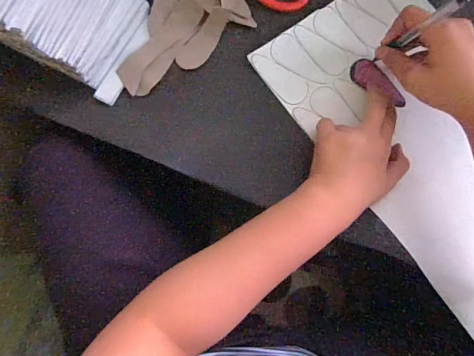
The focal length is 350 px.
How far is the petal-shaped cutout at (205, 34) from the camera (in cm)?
37.9
